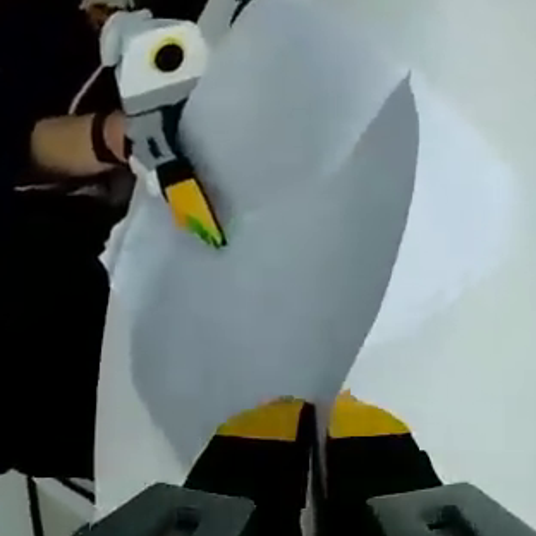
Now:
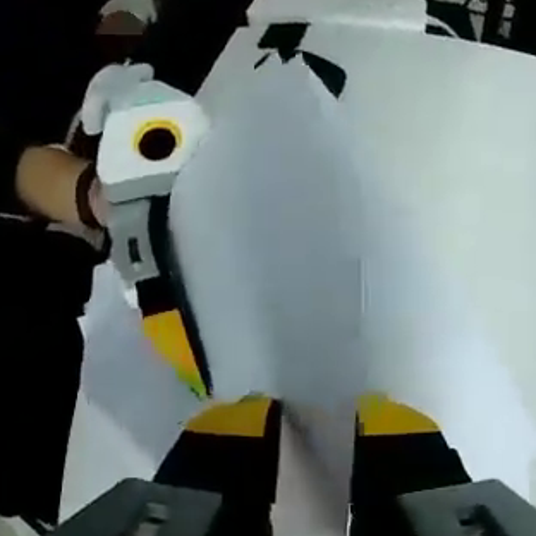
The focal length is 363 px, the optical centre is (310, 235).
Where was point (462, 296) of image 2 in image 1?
[441, 161]
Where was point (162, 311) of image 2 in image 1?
[181, 181]
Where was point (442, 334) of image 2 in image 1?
[428, 194]
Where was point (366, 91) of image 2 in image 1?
[334, 17]
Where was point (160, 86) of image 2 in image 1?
[162, 20]
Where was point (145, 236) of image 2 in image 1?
[161, 137]
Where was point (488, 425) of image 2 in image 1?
[488, 273]
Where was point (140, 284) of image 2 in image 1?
[159, 168]
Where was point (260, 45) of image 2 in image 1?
out of view
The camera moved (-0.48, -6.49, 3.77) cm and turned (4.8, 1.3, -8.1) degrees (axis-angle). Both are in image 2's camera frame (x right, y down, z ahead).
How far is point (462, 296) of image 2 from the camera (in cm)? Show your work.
In image 1: (441, 161)
Lens distortion: too large to triangulate
Estimated depth ≈ 24.2 cm
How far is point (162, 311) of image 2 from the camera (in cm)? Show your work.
In image 1: (181, 181)
Lens distortion: too large to triangulate
Estimated depth ≈ 17.7 cm
